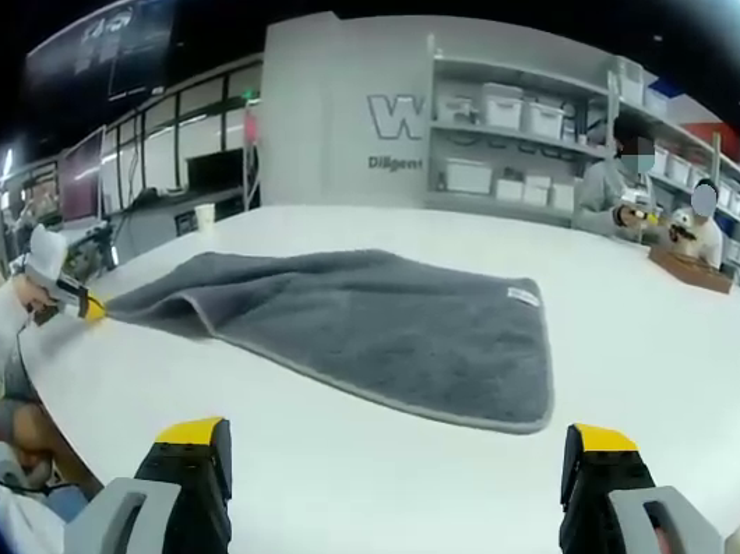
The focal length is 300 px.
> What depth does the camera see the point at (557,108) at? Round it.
82 in.
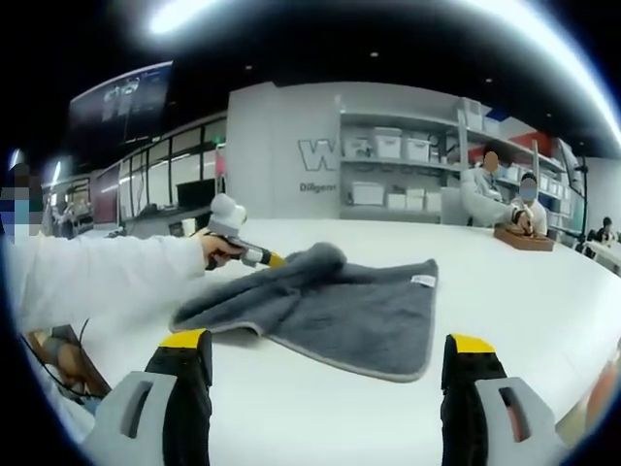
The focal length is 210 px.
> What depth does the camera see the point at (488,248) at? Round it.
26 in.
